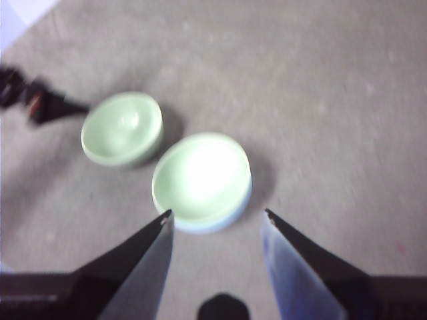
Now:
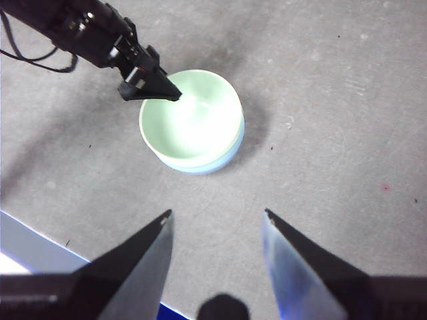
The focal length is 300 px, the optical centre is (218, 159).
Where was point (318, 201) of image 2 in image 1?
hidden
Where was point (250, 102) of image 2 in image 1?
[256, 154]
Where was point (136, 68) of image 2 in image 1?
moved
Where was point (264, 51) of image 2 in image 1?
[270, 101]
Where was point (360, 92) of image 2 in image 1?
[369, 144]
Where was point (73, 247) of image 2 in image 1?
hidden
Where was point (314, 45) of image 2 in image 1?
[320, 95]
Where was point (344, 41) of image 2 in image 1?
[350, 92]
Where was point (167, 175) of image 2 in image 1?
hidden
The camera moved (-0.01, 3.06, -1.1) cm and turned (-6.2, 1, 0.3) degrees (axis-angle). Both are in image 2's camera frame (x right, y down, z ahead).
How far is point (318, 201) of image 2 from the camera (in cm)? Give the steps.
Same point in image 1: hidden, so can't triangulate
Estimated depth ≈ 40.3 cm
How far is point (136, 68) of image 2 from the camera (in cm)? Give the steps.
Same point in image 1: it moved, so can't triangulate
Estimated depth ≈ 33.8 cm
